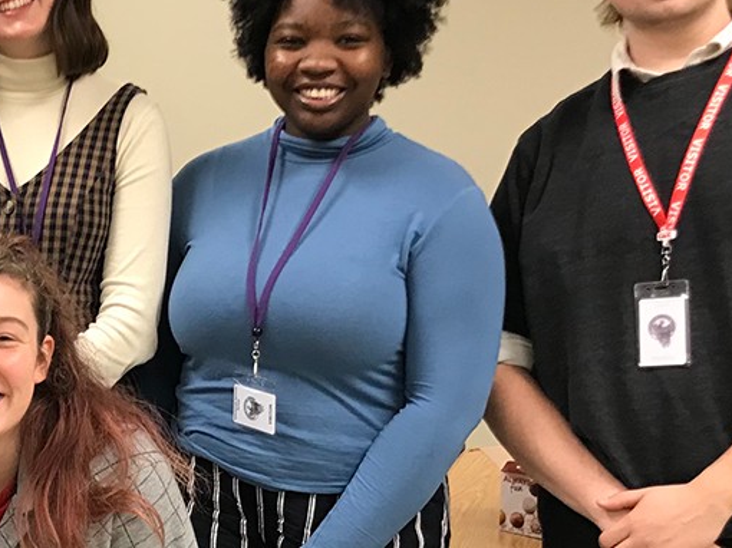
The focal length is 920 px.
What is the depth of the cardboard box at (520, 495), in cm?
209.4
